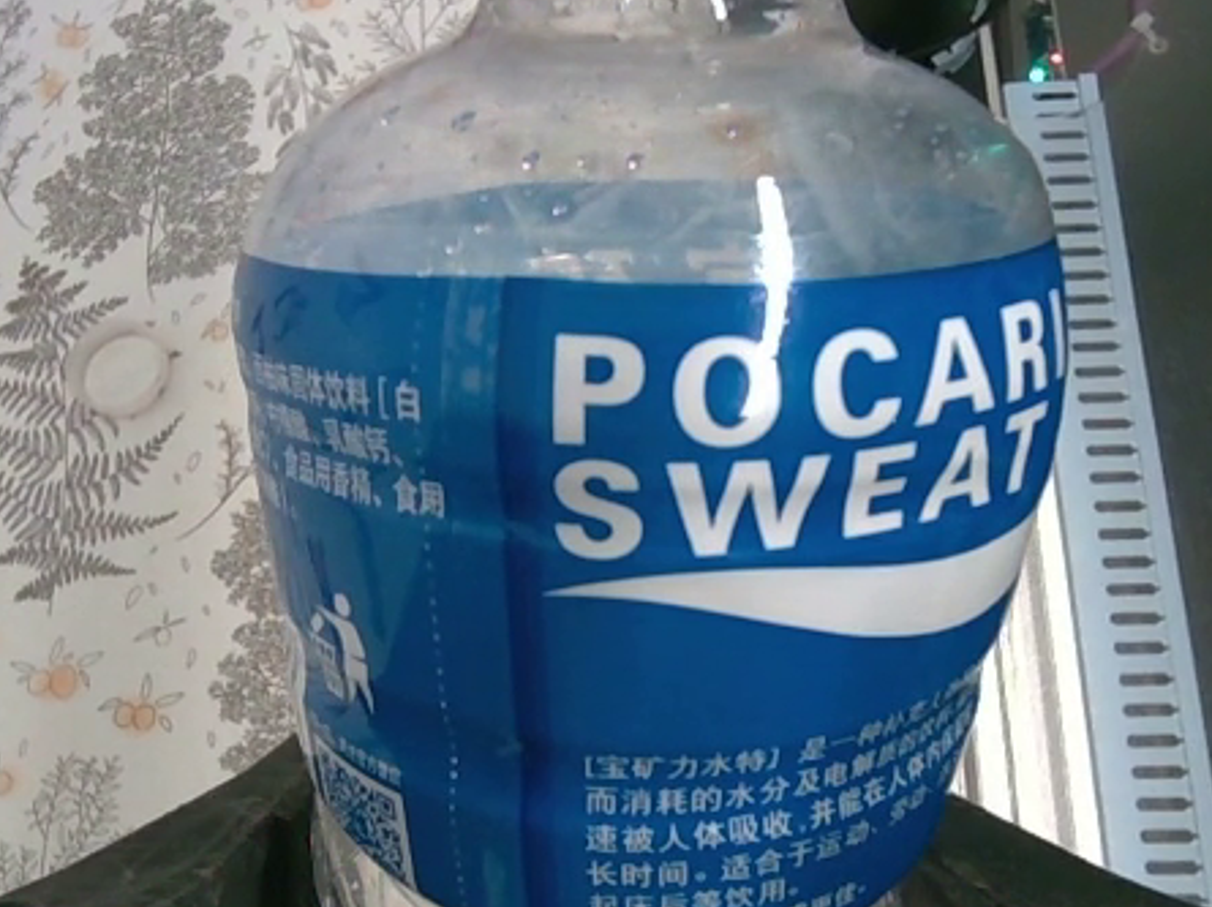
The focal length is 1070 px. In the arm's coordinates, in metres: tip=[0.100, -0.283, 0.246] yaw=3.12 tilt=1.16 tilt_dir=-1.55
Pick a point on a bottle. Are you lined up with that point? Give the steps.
Bottle: pixel (646, 311)
Where the gripper would land, going straight down: (595, 719)
Offset right in the picture ≈ 0.012 m
Offset up in the picture ≈ 0.007 m
Picture right, in the arm's axes = (cos(yaw), sin(yaw)) = (cos(3.12), sin(3.12)) = (-1.000, 0.022)
Picture up, in the arm's axes = (-sin(yaw), cos(yaw)) = (-0.022, -1.000)
Move = offset right · picture right + offset up · picture up = 0.012 · (-1.000, 0.022) + 0.007 · (-0.022, -1.000) = (-0.012, -0.007) m
Target = tip + move = (0.100, -0.283) + (-0.012, -0.007) = (0.088, -0.290) m
Distance to move = √((-0.012)² + (-0.007)²) = 0.014 m
Lined up (within 0.02 m)? 0.014 < 0.02, so yes
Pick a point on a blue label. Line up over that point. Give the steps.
Blue label: pixel (646, 562)
Where the gripper would land, going straight down: (595, 719)
Offset right in the picture ≈ 0.011 m
Offset up in the picture ≈ -0.005 m (measured in the arm's xy plane; from this camera angle, the point appears above the landing spot)
Picture right, in the arm's axes = (cos(yaw), sin(yaw)) = (cos(3.12), sin(3.12)) = (-1.000, 0.022)
Picture up, in the arm's axes = (-sin(yaw), cos(yaw)) = (-0.022, -1.000)
Move = offset right · picture right + offset up · picture up = 0.011 · (-1.000, 0.022) + (-0.005) · (-0.022, -1.000) = (-0.011, 0.005) m
Target = tip + move = (0.100, -0.283) + (-0.011, 0.005) = (0.089, -0.278) m
Distance to move = √((-0.011)² + 0.005²) = 0.012 m
Already lined up (within 0.02 m)? 0.012 < 0.02, so yes
